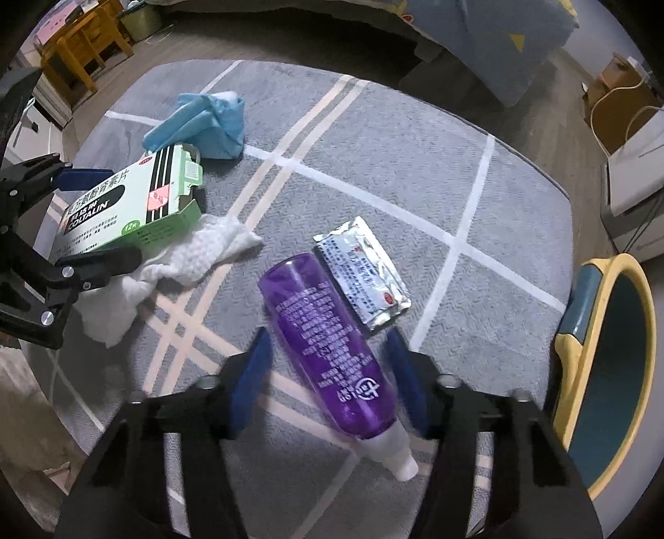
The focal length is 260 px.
1. What's the depth of the spot at (231, 360) in this frame? Measure in cm.
Looks like 9.2 cm.
2. From the camera, how far is the spot at (349, 158)? Measure in cm.
It's roughly 15.5 cm from the lens.
3. What's the distance to the spot at (328, 285) from the camera position? Measure in cm.
I'd estimate 11.5 cm.
4. What is the direct line distance between the spot at (304, 179) and the spot at (328, 285)? Measure in cm.
About 7.6 cm.
5. Checking: how far is the spot at (304, 179) from my camera right now? Measure in cm.
Close to 15.3 cm.
6. What is the true 3D distance from the spot at (433, 314) to the spot at (220, 401)? Measure in cm.
Just about 11.4 cm.
7. Between the spot at (132, 137) and the spot at (220, 401), what's closest to the camera?
The spot at (220, 401) is closer to the camera.
8. What is the distance between the camera and the spot at (433, 314)? Measure in cm.
13.3 cm.
